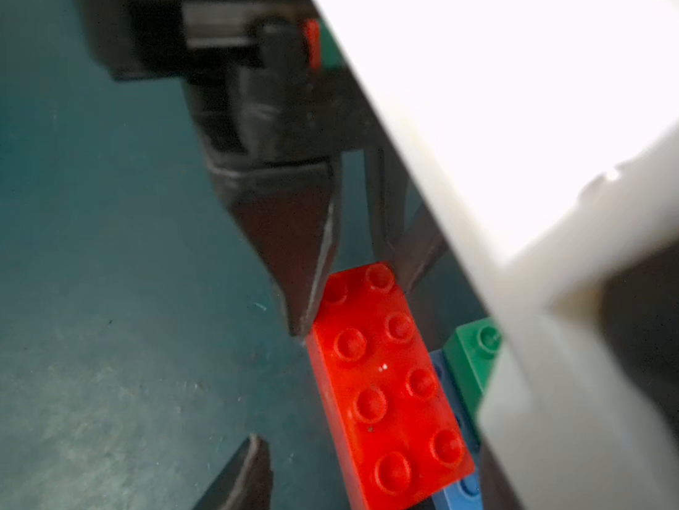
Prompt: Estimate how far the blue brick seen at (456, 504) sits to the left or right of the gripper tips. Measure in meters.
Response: right by 0.030

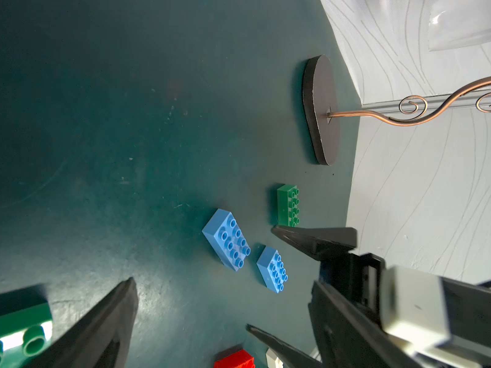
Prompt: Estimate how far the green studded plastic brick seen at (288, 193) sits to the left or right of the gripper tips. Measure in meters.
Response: right by 0.095

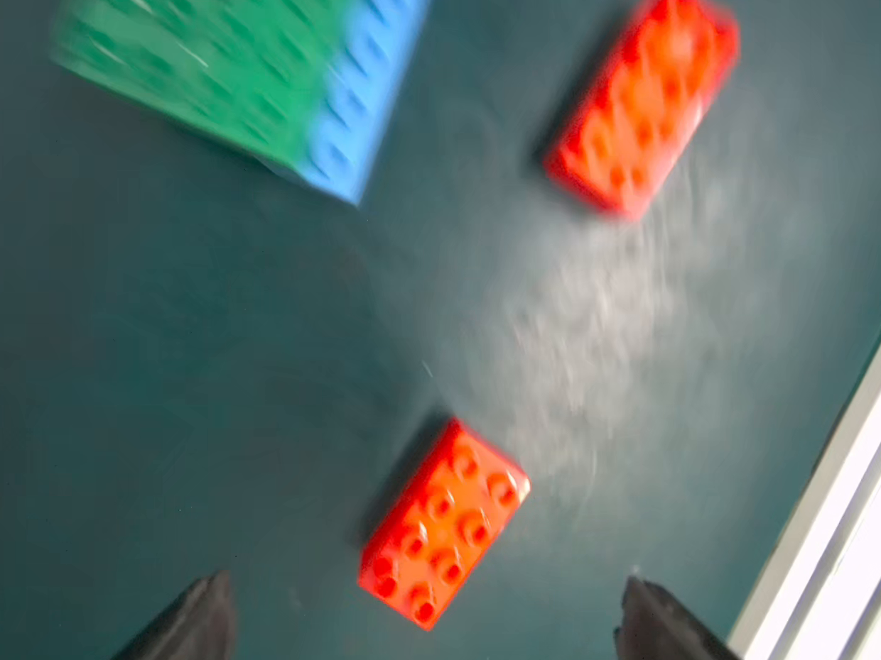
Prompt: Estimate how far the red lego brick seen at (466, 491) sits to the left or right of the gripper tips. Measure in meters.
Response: right by 0.013

